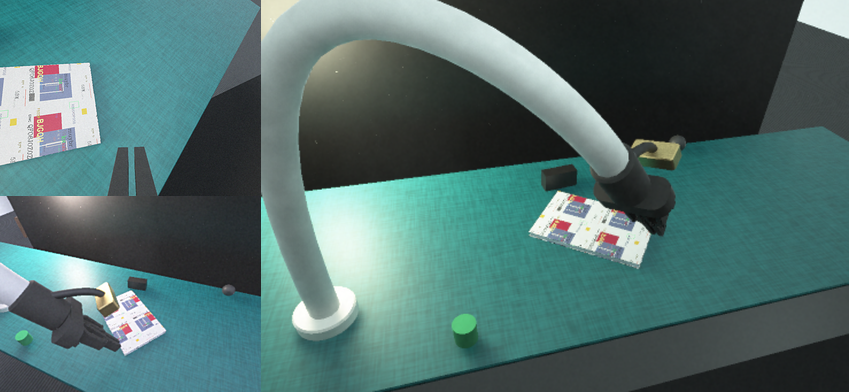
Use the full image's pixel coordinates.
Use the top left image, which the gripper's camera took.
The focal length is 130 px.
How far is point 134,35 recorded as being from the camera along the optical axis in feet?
1.050

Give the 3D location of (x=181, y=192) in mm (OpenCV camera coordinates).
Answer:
(216, 402, 563)

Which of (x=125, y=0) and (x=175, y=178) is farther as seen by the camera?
(x=175, y=178)

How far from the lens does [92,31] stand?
29.7cm

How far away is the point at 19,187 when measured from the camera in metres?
0.174

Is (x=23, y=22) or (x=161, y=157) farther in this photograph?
(x=23, y=22)

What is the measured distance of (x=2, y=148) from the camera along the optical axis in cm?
17.7

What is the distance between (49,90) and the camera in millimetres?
218

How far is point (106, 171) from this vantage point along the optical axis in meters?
0.202

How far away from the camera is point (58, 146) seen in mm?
191

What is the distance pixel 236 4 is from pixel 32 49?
0.678 meters

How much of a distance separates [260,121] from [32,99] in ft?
2.276

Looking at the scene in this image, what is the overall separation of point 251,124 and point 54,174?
657mm

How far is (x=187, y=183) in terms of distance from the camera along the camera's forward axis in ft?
1.851

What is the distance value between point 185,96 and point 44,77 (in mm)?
274

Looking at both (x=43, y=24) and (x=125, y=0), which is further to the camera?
(x=125, y=0)

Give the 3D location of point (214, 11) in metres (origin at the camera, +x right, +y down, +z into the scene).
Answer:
(0.281, -0.290, 0.440)

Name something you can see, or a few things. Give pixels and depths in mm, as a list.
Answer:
- book (46, 110): 205 mm
